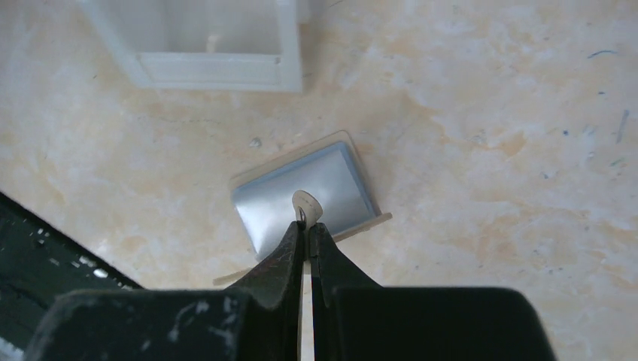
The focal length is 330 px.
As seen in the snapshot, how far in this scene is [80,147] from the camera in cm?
27.0

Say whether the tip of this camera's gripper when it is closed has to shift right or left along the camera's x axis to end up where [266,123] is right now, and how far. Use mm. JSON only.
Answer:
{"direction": "left", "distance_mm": 37}

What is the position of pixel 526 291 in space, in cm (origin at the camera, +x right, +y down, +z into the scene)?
(16.8, 8.8, 26.1)

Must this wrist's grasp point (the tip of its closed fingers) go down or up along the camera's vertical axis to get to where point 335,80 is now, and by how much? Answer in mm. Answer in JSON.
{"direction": "up", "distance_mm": 98}

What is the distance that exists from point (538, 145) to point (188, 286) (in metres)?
0.306

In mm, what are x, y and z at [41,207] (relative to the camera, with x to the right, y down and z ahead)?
(-245, 22, 282)

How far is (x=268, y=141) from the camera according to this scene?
25.8cm

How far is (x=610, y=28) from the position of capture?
0.742 feet

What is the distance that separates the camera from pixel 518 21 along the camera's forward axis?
0.230 m

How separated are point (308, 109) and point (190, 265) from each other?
0.547 feet

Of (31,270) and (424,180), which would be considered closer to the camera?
(424,180)

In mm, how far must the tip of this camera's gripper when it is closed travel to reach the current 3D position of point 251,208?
122

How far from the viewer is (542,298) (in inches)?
10.29

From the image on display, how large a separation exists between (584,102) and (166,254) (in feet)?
1.150

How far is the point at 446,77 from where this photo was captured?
0.240 metres

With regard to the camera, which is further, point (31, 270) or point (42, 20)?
point (31, 270)

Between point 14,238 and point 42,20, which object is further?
point 14,238

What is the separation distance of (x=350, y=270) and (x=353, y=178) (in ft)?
0.542

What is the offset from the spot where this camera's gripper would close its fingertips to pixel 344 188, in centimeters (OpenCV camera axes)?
(2.4, -1.6, 10.3)

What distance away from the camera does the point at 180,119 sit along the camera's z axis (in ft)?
0.853

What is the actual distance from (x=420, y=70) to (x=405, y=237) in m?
0.129

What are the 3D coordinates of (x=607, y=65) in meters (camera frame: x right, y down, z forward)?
(0.206, -0.084, 0.230)

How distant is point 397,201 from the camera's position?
10.14 inches

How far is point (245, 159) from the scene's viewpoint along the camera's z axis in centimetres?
26.1

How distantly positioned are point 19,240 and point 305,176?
26.4 cm
